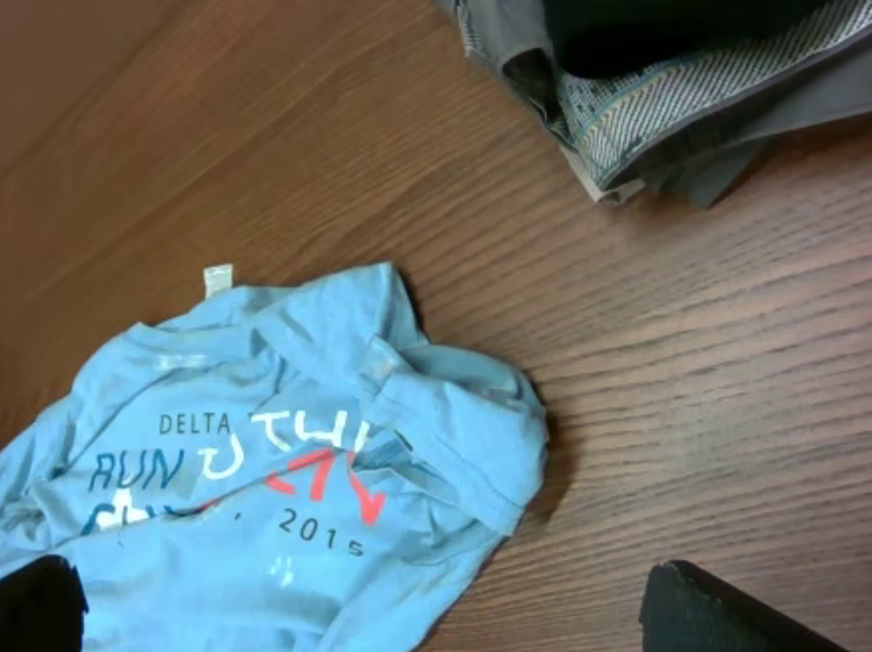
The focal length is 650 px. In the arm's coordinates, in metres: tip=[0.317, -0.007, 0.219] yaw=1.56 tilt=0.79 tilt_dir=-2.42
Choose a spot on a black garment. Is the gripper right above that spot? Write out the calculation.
Black garment: pixel (613, 36)
Where the gripper would land: (655, 491)
Offset right in the picture ≈ 0.014 m, ignoring height (the point only appears left of the landing spot because of the viewpoint)
Offset up in the picture ≈ 0.150 m
Picture right, in the arm's axes = (cos(yaw), sin(yaw)) = (cos(1.56), sin(1.56)) = (0.011, 1.000)
Picture up, in the arm's axes = (-sin(yaw), cos(yaw)) = (-1.000, 0.011)
Move = offset right × picture right + offset up × picture up = 0.014 × (0.011, 1.000) + 0.150 × (-1.000, 0.011) = (-0.150, 0.016) m
Goal = tip + move = (0.317, -0.007) + (-0.150, 0.016) = (0.167, 0.009) m
Length of the move = √((-0.150)² + 0.016²) = 0.151 m
Lined up (within 0.02 m)? 0.151 ≥ 0.02, so no
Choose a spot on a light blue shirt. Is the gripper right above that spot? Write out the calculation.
Light blue shirt: pixel (272, 477)
Where the gripper would land: (655, 491)
Offset right in the picture ≈ -0.220 m
Offset up in the picture ≈ -0.001 m
Picture right, in the arm's axes = (cos(yaw), sin(yaw)) = (cos(1.56), sin(1.56)) = (0.011, 1.000)
Picture up, in the arm's axes = (-sin(yaw), cos(yaw)) = (-1.000, 0.011)
Move = offset right × picture right + offset up × picture up = -0.220 × (0.011, 1.000) + (-0.001) × (-1.000, 0.011) = (-0.001, -0.220) m
Goal = tip + move = (0.317, -0.007) + (-0.001, -0.220) = (0.316, -0.227) m
Length of the move = √((-0.001)² + (-0.220)²) = 0.220 m
Lined up (within 0.02 m)? 0.220 ≥ 0.02, so no
